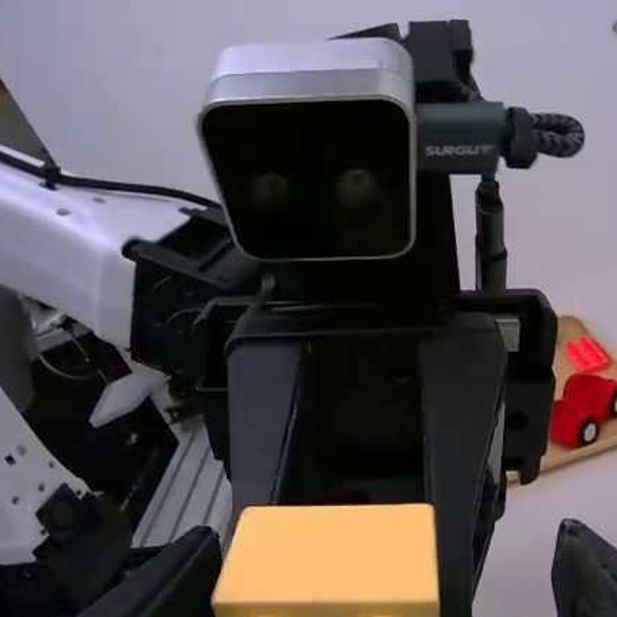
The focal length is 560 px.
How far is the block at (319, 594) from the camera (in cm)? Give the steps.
Real size ≈ 3.1 cm
Endpoints: (214, 594), (438, 594)
Apparent size = 438 - 214 = 224 px
Distance from the camera = focal length × real size / apparent size = 560 × 3.1 / 224 = 7.8 cm
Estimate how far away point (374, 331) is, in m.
0.14
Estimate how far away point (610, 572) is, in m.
0.07
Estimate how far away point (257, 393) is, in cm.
12.7
